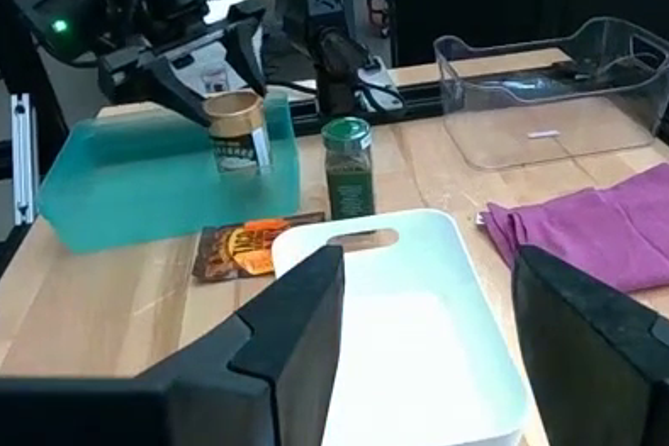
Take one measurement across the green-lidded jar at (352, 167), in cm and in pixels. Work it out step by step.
Real span ≈ 4.4 cm
Endpoints: (325, 170), (372, 165)
Span in pixels = √((372 − 325)² + (170 − 165)²) = 47 px
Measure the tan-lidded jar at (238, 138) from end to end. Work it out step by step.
Real span ≈ 7.8 cm
Endpoints: (231, 91), (243, 168)
Span in pixels = √((243 − 231)² + (168 − 91)²) = 78 px
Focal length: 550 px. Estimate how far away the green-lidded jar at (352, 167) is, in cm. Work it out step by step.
Depth = focal length × real span / span in pixels = 550 × 4.4 / 47 = 51.5 cm
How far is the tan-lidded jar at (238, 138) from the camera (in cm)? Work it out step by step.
Depth = focal length × real span / span in pixels = 550 × 7.8 / 78 = 55.0 cm
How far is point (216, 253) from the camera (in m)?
0.520
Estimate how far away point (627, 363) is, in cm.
6.4
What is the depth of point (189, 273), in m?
0.508
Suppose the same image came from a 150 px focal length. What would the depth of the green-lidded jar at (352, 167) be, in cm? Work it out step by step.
Depth = focal length × real span / span in pixels = 150 × 4.4 / 47 = 14.0 cm
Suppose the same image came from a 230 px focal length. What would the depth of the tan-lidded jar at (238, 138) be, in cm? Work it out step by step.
Depth = focal length × real span / span in pixels = 230 × 7.8 / 78 = 23.0 cm
